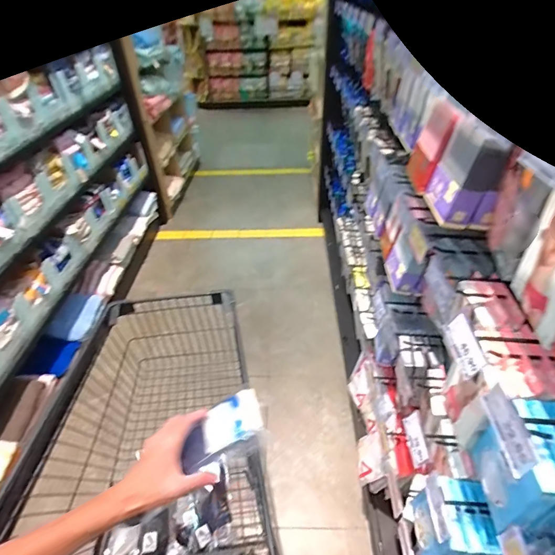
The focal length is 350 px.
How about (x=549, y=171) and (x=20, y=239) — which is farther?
(x=20, y=239)

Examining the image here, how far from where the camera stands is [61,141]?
214.8 cm

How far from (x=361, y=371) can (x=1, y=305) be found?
52.98 inches

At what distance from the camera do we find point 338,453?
137.6 cm

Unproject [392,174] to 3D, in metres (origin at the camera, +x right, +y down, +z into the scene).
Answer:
(0.345, -0.309, 1.053)

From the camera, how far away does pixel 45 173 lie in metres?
1.700

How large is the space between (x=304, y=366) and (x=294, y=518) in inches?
24.73

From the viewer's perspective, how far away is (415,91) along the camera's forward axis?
0.926 metres

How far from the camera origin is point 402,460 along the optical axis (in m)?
0.962

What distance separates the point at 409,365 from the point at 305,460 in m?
0.718

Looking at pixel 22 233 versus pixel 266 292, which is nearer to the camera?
pixel 22 233

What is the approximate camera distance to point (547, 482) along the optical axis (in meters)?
0.410

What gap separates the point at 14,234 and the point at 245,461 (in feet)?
3.924

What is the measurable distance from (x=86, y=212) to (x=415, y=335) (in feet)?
5.835

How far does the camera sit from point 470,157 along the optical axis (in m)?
0.567

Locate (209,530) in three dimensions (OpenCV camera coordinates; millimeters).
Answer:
(-166, 615, 849)

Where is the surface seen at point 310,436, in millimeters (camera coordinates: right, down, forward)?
(135, 655, 1443)

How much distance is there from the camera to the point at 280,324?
2.078m

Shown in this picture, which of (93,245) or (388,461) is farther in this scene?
(93,245)

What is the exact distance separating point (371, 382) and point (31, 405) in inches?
49.47

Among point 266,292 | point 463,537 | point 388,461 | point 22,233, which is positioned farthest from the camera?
point 266,292

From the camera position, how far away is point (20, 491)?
1.196 meters

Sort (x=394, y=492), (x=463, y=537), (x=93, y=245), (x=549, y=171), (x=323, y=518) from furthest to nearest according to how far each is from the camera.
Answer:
(x=93, y=245) → (x=323, y=518) → (x=394, y=492) → (x=463, y=537) → (x=549, y=171)
